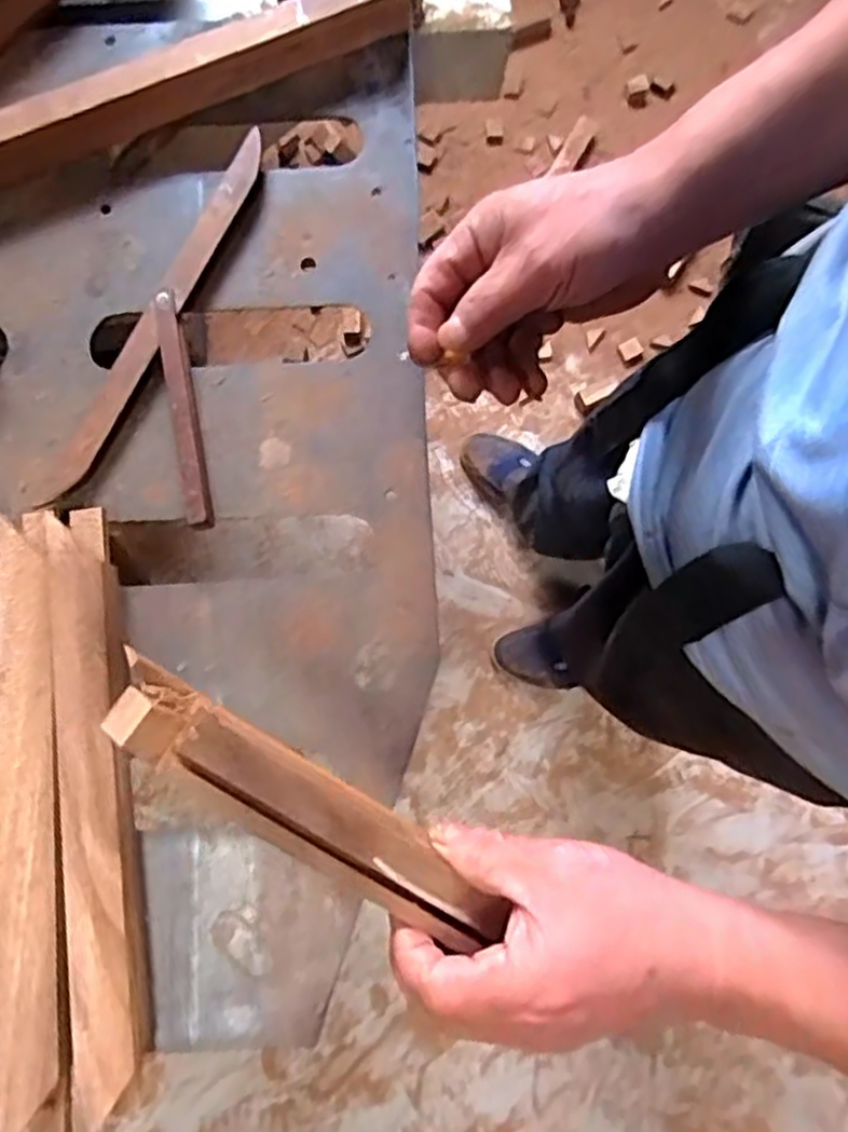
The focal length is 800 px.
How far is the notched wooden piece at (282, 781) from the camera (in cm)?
33.6
